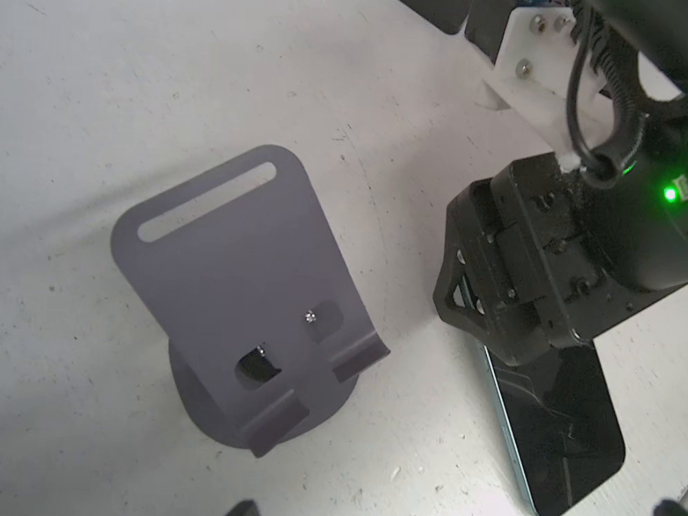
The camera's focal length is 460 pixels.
Operator: Which one is less deep in the scene, point (388, 79) or point (513, 375)?
Robot: point (513, 375)
Operator: From this vantage point, how far off is point (154, 371), in mm? Digits only.
Robot: 228
Operator: From the camera's viewpoint, is point (147, 296) closer in than point (374, 205)? (yes/no)
Robot: Yes.
